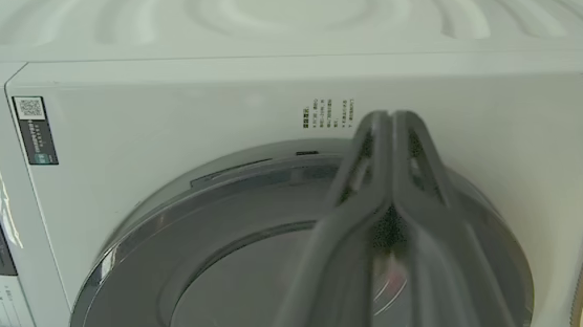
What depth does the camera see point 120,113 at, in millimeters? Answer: Point 120,113 sits about 452 mm away.
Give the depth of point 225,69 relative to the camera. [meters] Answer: Its depth is about 0.450 m.
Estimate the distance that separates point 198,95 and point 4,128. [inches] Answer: Around 6.2 in.
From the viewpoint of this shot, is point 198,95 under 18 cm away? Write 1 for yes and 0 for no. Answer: 0
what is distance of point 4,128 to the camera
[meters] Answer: 0.459 m or so.
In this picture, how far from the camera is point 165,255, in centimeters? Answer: Roughly 48.4 cm.
